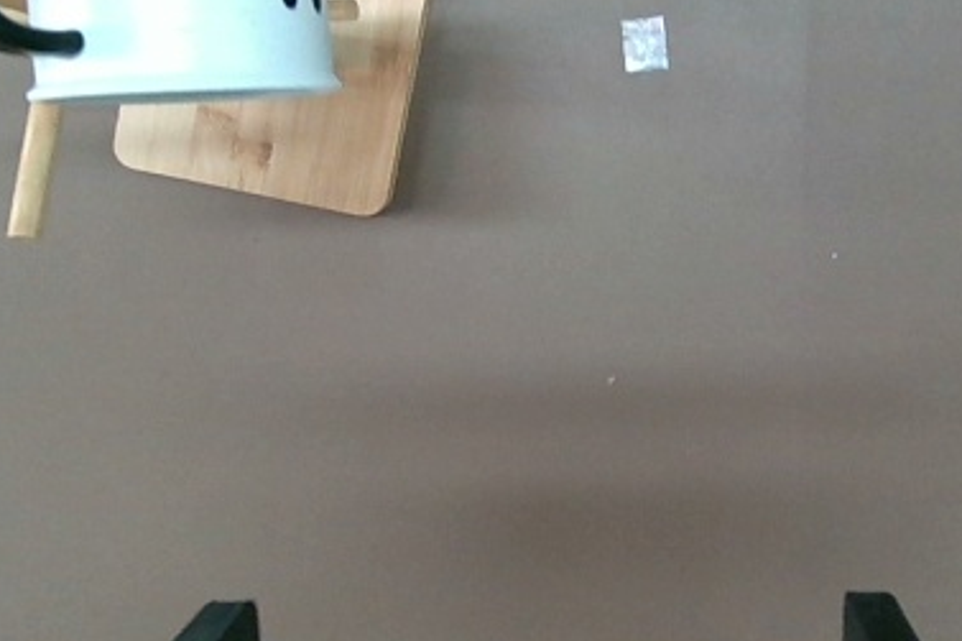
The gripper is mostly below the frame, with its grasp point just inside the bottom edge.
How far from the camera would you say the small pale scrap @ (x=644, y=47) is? 56.2 centimeters
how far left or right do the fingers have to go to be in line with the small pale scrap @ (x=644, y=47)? 2.3 centimeters to the right
